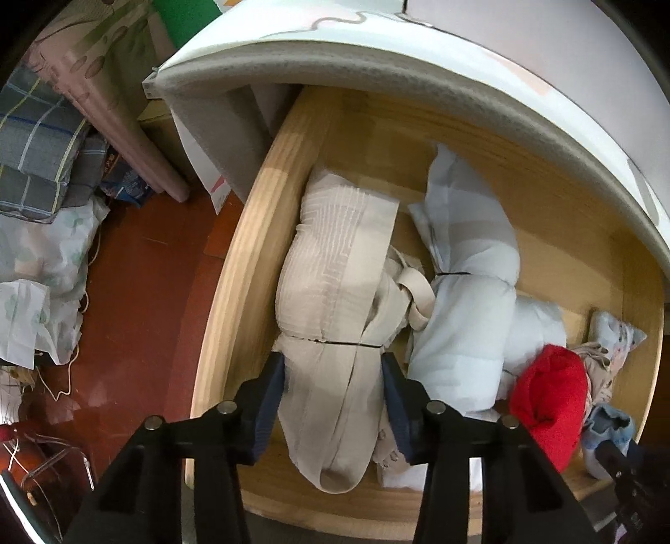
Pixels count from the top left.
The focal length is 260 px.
Operator: how far is it the beige ribbed garment seen at [335, 260] to the open wooden drawer seen at [235, 268]
Answer in millimeters. Tell me briefly.
Robot: Best guess: 43 millimetres.
Operator: how far is it the point at [318, 483] to the point at [488, 382]
Answer in millimeters. Tell me briefly.
Robot: ~94 millimetres
Operator: Would you say the beige ribbed garment seen at [335, 260] lies more than 200 millimetres from where the camera is?
Robot: No
Operator: Compared to the point at [347, 408], how much farther from the lens is the point at [153, 237] in millimeters? Answer in a sentence.
Robot: That's about 414 millimetres.
Operator: How far is the point at [516, 258] from the point at [388, 378] in millimeters? Tell me briefly.
Robot: Looks like 96 millimetres.
Operator: Give me the depth of the open wooden drawer seen at [235, 268]. Answer in millimeters. Tell me briefly.
Robot: Around 101 millimetres.
